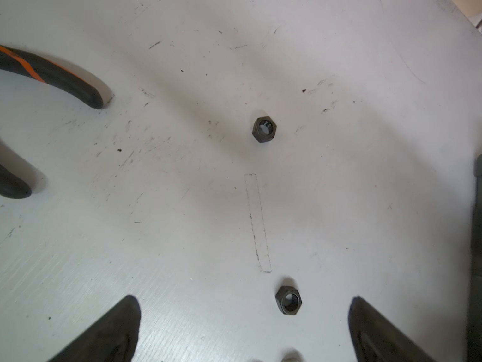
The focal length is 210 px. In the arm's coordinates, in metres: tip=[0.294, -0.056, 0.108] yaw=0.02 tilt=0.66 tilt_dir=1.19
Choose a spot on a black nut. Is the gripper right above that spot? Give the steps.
Black nut: pixel (288, 298)
Where the gripper would land: (211, 266)
Offset right in the picture ≈ 0.072 m
Offset up in the picture ≈ -0.030 m
Picture right, in the arm's axes = (cos(yaw), sin(yaw)) = (cos(0.02), sin(0.02)) = (1.000, 0.020)
Picture up, in the arm's axes = (-sin(yaw), cos(yaw)) = (-0.020, 1.000)
Move = offset right × picture right + offset up × picture up = 0.072 × (1.000, 0.020) + (-0.030) × (-0.020, 1.000) = (0.073, -0.029) m
Target = tip + move = (0.294, -0.056) + (0.073, -0.029) = (0.367, -0.085) m
Distance to move = √(0.073² + (-0.029)²) = 0.079 m
Lined up (within 0.02 m)? 0.079 ≥ 0.02, so no
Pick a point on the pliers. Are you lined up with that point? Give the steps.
Pliers: pixel (2, 184)
Where the gripper would land: (211, 266)
Offset right in the picture ≈ -0.144 m
Offset up in the picture ≈ 0.063 m
Picture right, in the arm's axes = (cos(yaw), sin(yaw)) = (cos(0.02), sin(0.02)) = (1.000, 0.020)
Picture up, in the arm's axes = (-sin(yaw), cos(yaw)) = (-0.020, 1.000)
Move = offset right × picture right + offset up × picture up = -0.144 × (1.000, 0.020) + 0.063 × (-0.020, 1.000) = (-0.145, 0.060) m
Target = tip + move = (0.294, -0.056) + (-0.145, 0.060) = (0.149, 0.004) m
Distance to move = √((-0.145)² + 0.060²) = 0.157 m
Lined up (within 0.02 m)? 0.157 ≥ 0.02, so no
